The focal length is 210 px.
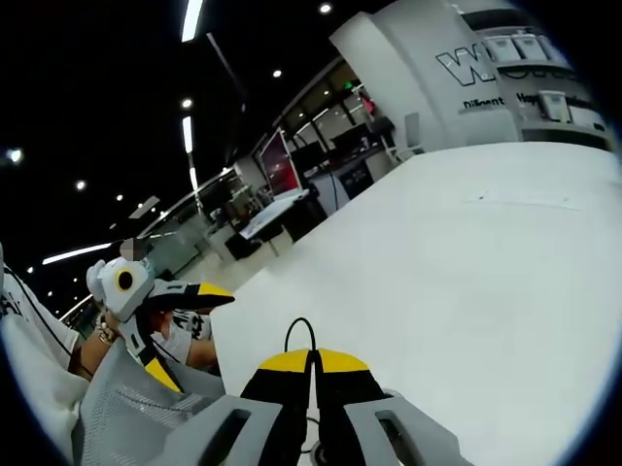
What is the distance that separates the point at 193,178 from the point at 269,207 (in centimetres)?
494.0

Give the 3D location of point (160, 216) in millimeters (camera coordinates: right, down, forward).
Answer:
(-4124, -851, 4392)

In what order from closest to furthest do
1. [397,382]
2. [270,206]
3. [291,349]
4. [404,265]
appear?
[397,382] → [291,349] → [404,265] → [270,206]

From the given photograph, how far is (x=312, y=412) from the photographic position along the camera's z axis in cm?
16.9

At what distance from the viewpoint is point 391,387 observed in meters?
0.157

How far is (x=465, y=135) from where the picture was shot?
1.420 metres

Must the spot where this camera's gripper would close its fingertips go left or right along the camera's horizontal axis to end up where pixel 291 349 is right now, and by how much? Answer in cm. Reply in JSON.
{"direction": "left", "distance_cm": 3.6}

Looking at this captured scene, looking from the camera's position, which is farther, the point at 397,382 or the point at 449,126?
the point at 449,126

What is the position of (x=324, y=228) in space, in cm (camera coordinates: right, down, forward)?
(3.3, -6.2, 64.0)

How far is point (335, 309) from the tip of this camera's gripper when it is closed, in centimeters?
18.3

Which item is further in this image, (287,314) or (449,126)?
(449,126)

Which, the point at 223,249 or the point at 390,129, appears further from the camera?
the point at 223,249

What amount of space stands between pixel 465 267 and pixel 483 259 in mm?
33

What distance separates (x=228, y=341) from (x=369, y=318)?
28.4 cm

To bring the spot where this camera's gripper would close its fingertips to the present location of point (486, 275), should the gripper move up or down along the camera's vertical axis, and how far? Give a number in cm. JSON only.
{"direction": "up", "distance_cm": 2.7}

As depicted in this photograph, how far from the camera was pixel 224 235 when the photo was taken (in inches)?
148.32

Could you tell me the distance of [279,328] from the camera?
32.8 cm

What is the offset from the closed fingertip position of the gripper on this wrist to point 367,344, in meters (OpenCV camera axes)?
(0.061, 0.053, 0.095)

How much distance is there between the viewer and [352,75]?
2.376m

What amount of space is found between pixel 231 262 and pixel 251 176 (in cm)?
221.4

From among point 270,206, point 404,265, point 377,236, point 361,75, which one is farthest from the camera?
point 361,75

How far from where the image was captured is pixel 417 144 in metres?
1.728

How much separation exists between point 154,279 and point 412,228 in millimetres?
459

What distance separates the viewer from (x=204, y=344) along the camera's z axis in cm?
53.5

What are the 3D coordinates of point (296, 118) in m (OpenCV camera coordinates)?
(-0.360, -2.822, 3.823)

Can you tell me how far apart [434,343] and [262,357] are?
0.799ft

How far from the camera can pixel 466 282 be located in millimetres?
208
